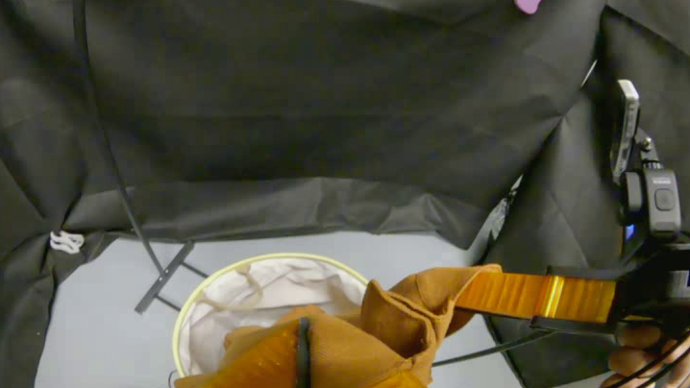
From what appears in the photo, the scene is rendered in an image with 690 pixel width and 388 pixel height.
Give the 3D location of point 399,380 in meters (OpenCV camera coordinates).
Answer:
(0.020, 0.073, 0.086)

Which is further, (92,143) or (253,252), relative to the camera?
(253,252)

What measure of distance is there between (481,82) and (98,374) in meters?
1.377

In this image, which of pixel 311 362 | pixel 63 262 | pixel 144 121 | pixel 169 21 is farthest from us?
pixel 63 262

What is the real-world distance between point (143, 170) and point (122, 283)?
443mm

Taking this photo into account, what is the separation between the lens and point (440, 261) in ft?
3.675

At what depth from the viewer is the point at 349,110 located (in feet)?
2.250

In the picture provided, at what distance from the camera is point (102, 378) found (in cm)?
50.3

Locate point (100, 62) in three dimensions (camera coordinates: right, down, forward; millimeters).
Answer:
(-467, -292, 400)

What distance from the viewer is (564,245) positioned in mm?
639

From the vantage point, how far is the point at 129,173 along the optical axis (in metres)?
0.670

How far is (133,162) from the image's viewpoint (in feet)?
2.106

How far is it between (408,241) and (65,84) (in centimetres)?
122.5

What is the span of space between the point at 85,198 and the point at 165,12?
0.667 m

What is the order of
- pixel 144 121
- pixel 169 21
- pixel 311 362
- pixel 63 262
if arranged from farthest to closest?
pixel 63 262 → pixel 144 121 → pixel 169 21 → pixel 311 362

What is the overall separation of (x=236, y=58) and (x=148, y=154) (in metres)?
0.358

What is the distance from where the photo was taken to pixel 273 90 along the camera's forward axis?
59.0cm

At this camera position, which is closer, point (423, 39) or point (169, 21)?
point (169, 21)

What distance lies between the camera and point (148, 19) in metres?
0.377

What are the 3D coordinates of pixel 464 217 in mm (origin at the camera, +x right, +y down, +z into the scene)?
(439, 98, 1061)

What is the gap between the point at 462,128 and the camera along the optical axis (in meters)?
0.761

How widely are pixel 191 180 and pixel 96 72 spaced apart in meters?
0.426
